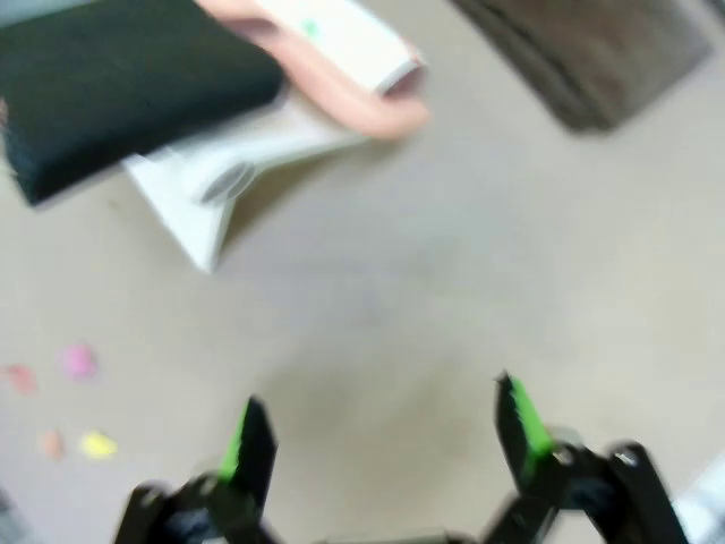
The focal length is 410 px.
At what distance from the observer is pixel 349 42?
0.492 ft

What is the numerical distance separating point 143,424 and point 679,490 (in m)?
0.391

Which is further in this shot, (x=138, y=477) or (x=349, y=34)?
(x=138, y=477)

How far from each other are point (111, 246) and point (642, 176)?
0.335 m

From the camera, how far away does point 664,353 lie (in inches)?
8.52

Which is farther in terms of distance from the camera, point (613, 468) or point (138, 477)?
point (138, 477)

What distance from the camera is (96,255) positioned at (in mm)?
221

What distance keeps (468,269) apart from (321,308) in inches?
3.24

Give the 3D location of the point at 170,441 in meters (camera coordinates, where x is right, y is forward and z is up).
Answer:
(-0.127, 0.227, -0.094)

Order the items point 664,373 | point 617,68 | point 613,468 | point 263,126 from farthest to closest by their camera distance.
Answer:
point 664,373 → point 617,68 → point 263,126 → point 613,468

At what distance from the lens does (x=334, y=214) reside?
216 millimetres

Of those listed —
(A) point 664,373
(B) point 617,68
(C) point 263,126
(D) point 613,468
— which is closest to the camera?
(D) point 613,468

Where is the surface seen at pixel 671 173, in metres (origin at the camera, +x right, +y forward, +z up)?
(0.195, 0.208, 0.077)

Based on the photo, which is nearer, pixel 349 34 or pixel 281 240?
pixel 349 34

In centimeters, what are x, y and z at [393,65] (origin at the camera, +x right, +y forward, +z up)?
(1.0, 15.2, 9.5)

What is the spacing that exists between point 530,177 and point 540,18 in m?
0.105

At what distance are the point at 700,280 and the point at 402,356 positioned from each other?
0.209 m

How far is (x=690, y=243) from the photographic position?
0.690ft

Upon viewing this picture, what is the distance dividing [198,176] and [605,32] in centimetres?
25.5

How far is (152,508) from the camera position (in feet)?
0.262

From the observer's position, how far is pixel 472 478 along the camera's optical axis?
22.5cm

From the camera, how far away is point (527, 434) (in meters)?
0.103

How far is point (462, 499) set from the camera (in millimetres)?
226
